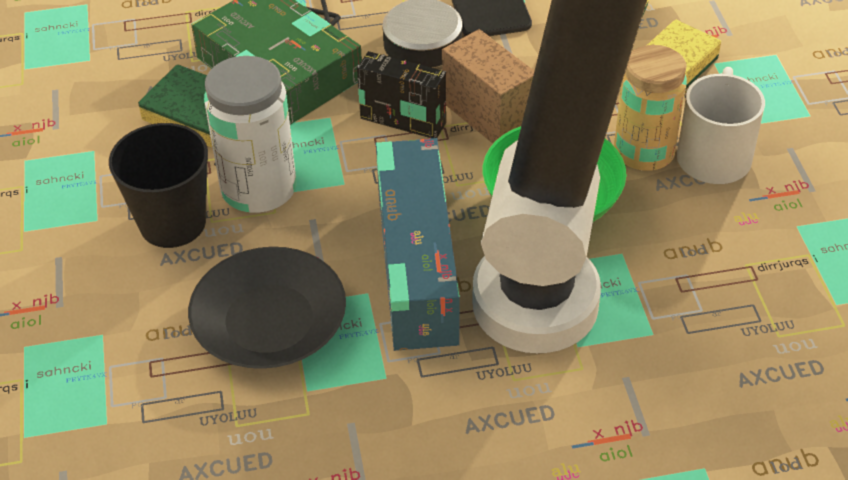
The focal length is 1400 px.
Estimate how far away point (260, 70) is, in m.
1.278
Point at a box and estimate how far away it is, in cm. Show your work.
Pixel: (402, 94)
Edges: (358, 83), (445, 106)
Apparent size = √((445 − 358)² + (106 − 83)²) = 90 px
Real size ≈ 9.1 cm
Distance from the camera = focal length × real size ÷ apparent size = 1400 × 9.1 ÷ 90 = 141.6 cm
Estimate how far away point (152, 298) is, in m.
1.284
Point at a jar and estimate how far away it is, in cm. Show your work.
Pixel: (250, 133)
Edges: (238, 56), (264, 211)
Apparent size = √((264 − 238)² + (211 − 56)²) = 157 px
Real size ≈ 15.2 cm
Distance from the camera = focal length × real size ÷ apparent size = 1400 × 15.2 ÷ 157 = 135.5 cm
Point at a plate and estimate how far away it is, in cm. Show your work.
Pixel: (267, 307)
Edges: (189, 323), (344, 292)
Apparent size = √((344 − 189)² + (323 − 292)²) = 158 px
Real size ≈ 14.0 cm
Distance from the camera = focal length × real size ÷ apparent size = 1400 × 14.0 ÷ 158 = 124.1 cm
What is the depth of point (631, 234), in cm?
132.8
